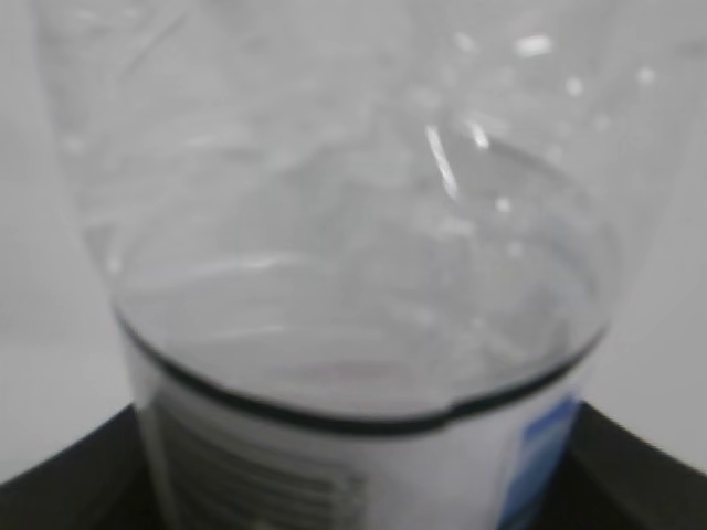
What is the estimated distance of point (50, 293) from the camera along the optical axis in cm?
33.5

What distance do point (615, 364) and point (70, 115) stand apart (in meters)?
0.383

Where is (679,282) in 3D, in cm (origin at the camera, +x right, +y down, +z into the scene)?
(18.8, 2.1, 31.7)

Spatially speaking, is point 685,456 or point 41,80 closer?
point 685,456

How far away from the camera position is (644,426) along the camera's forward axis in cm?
30.9

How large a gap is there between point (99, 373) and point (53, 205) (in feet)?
0.370

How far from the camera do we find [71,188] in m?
0.364

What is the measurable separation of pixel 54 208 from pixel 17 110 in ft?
0.218

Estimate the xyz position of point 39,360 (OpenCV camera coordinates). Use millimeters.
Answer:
(-182, 66, 315)

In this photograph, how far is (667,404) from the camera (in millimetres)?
306

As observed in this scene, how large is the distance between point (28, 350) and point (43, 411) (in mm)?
35

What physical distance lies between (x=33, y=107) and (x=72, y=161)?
4.4 cm

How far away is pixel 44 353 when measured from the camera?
1.046ft

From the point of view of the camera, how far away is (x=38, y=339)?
12.52 inches

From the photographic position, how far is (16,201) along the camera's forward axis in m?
0.332

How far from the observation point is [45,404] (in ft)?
1.020

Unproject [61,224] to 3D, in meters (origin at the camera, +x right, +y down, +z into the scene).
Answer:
(-0.192, -0.013, 0.357)

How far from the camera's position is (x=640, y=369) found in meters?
0.317
